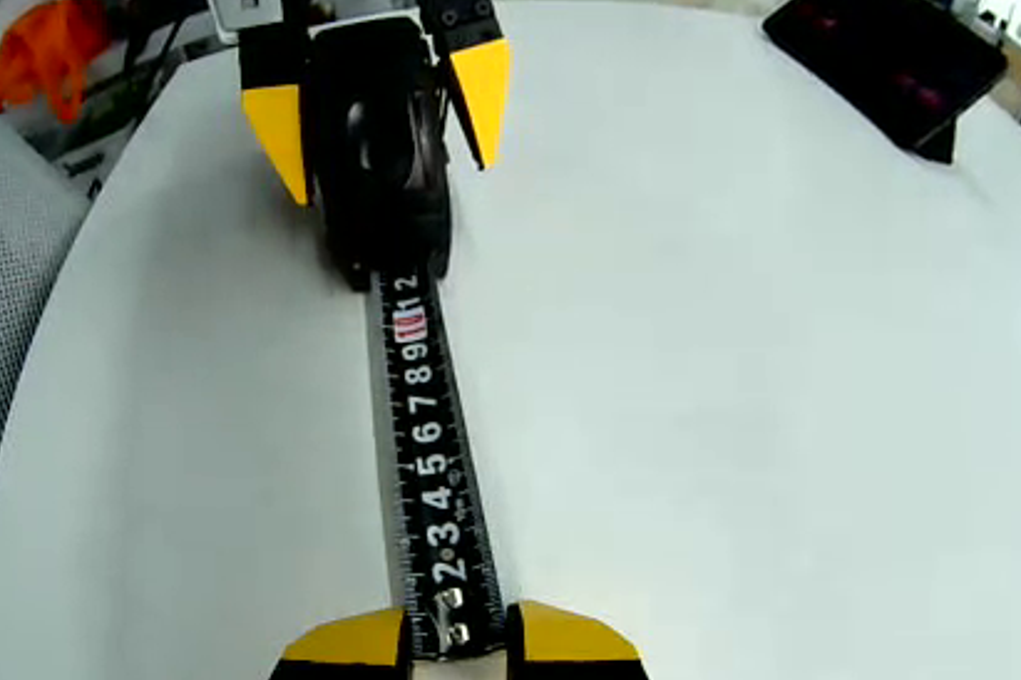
| the black tape measure z distance from camera | 12.4 cm |
| the black tape measure span across | 2.1 cm |
